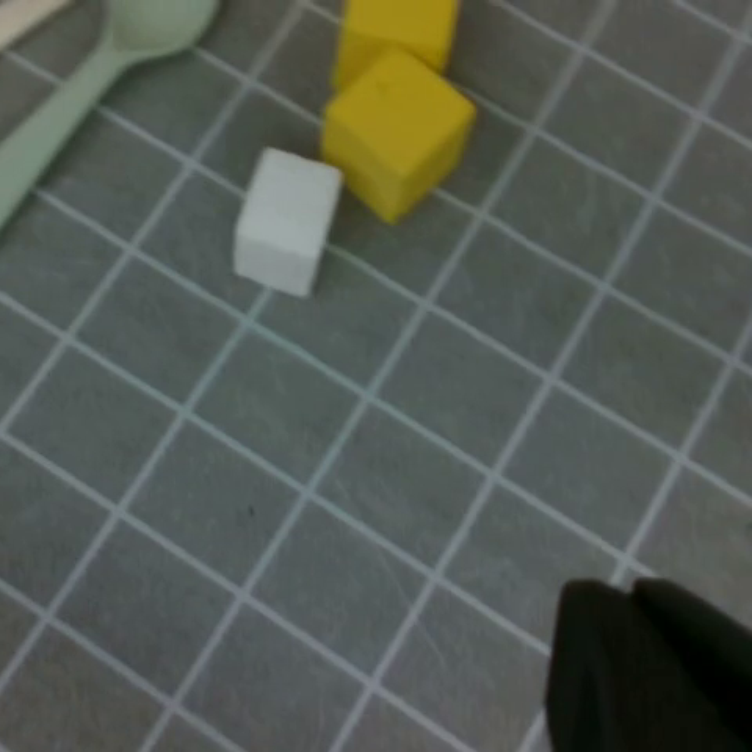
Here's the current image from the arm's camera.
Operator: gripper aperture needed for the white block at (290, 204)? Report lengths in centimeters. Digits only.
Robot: 2.7
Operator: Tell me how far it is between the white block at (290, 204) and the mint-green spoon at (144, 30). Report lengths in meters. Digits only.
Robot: 0.102
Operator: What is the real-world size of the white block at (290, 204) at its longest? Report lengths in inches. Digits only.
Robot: 1.8
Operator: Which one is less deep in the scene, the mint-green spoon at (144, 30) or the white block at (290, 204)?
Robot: white block
